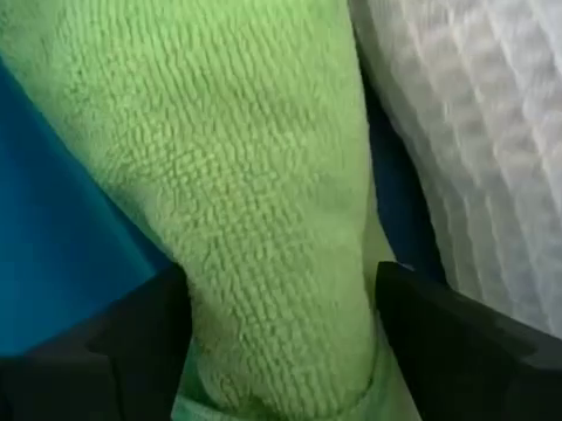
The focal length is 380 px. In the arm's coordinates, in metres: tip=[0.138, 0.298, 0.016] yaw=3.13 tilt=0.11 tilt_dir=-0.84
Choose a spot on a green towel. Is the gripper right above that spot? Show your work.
Green towel: at (258, 200)
Going straight down, the gripper lands at: (293, 274)
Gap right in the image ≈ -0.009 m
Gap up in the image ≈ 0.027 m
Image right, in the arm's axes = (cos(yaw), sin(yaw)) = (cos(3.13), sin(3.13)) = (-1.000, 0.012)
Image up, in the arm's axes = (-sin(yaw), cos(yaw)) = (-0.012, -1.000)
Move = gap right · image right + gap up · image up = -0.009 · (-1.000, 0.012) + 0.027 · (-0.012, -1.000) = (0.009, -0.027) m
Target = tip + move = (0.138, 0.298) + (0.009, -0.027) = (0.147, 0.271) m
Length of the move = √(0.009² + (-0.027)²) = 0.028 m
Lined up (within 0.02 m)? 0.028 ≥ 0.02, so no
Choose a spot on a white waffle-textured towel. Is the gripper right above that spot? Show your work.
White waffle-textured towel: at (516, 152)
Going straight down, the gripper lands at: (293, 274)
Gap right in the image ≈ 0.051 m
Gap up in the image ≈ 0.037 m
Image right, in the arm's axes = (cos(yaw), sin(yaw)) = (cos(3.13), sin(3.13)) = (-1.000, 0.012)
Image up, in the arm's axes = (-sin(yaw), cos(yaw)) = (-0.012, -1.000)
Move = gap right · image right + gap up · image up = 0.051 · (-1.000, 0.012) + 0.037 · (-0.012, -1.000) = (-0.051, -0.036) m
Target = tip + move = (0.138, 0.298) + (-0.051, -0.036) = (0.087, 0.262) m
Length of the move = √((-0.051)² + (-0.036)²) = 0.062 m
Lined up (within 0.02 m)? 0.062 ≥ 0.02, so no
